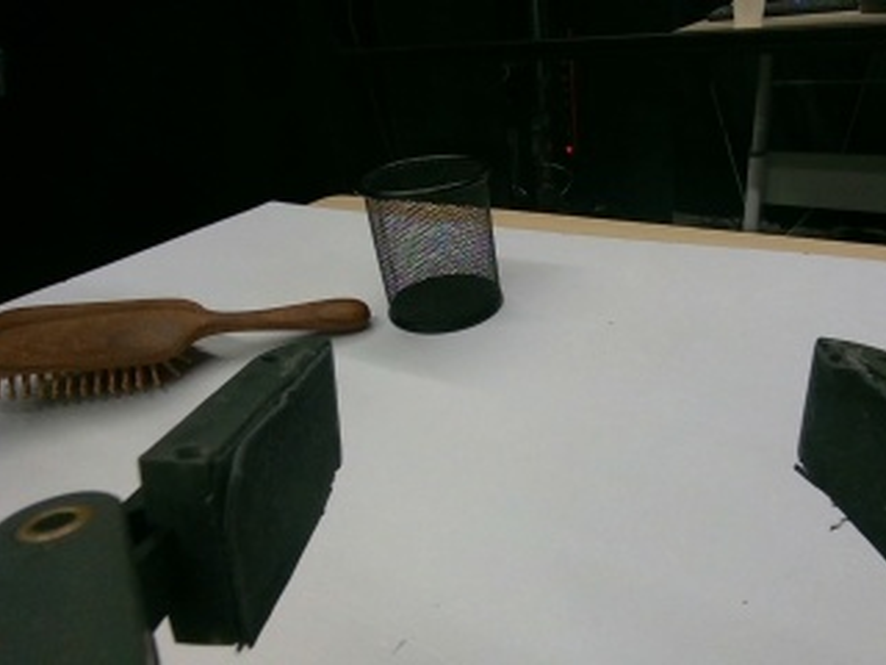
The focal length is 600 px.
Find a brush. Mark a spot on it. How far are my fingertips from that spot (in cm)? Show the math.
Where the fingertips would meet: pixel (564, 366), depth ≈ 11.2 cm
Brush: pixel (84, 339), depth ≈ 35.6 cm
Ahead = object depth - fingertip depth = 35.6 - 11.2 = 24.4 cm
Right of the fingertips ≈ -26.6 cm
Down from the fingertips ≈ -0.2 cm
Distance = √(ahead² + right² + down²) = √(24.4² + (-26.6)² + (-0.2)²) = 36.1 cm
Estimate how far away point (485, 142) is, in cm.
189.2
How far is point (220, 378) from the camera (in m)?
0.379
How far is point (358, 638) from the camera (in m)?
0.214
